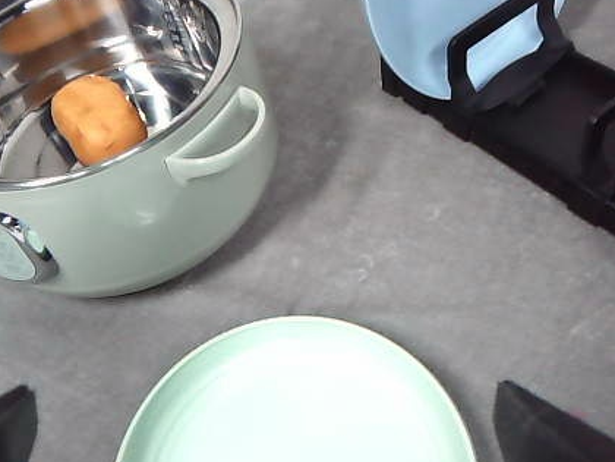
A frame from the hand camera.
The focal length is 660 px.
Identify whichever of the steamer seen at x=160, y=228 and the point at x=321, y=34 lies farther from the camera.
The point at x=321, y=34
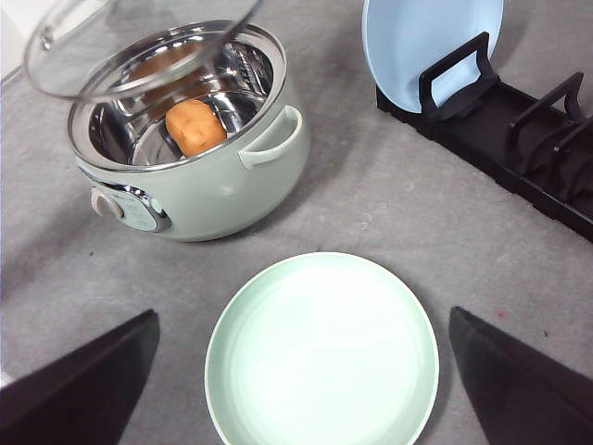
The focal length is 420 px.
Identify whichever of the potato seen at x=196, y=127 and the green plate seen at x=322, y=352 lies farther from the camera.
The potato
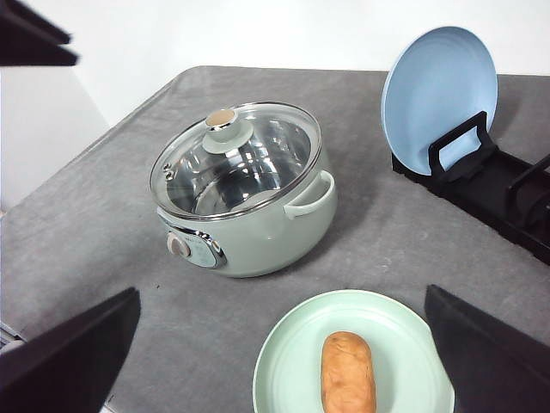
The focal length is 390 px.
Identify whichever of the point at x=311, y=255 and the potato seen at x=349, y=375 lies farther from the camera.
The point at x=311, y=255
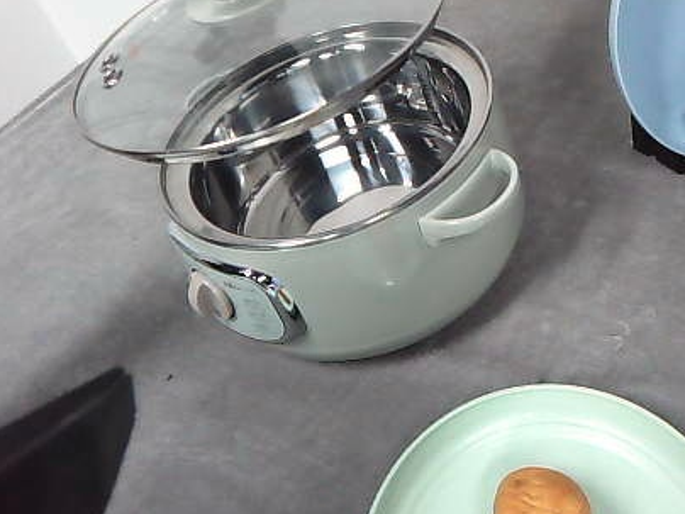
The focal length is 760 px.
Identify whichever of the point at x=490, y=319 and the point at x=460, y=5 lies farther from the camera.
The point at x=460, y=5
